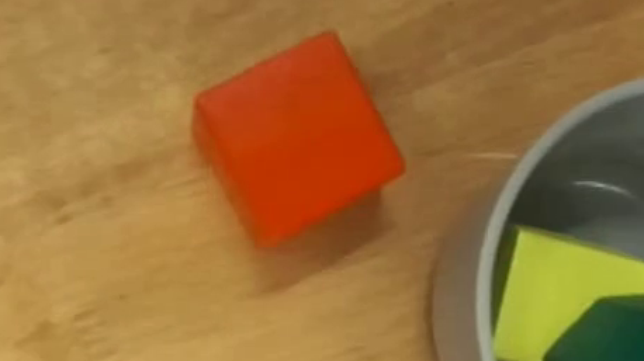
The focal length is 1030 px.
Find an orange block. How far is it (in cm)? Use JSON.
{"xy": [293, 134], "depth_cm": 20.6}
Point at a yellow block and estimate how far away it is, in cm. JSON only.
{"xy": [567, 271], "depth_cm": 21.4}
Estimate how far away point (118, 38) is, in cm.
22.7
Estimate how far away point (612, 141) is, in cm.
22.0
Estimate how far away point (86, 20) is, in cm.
22.5
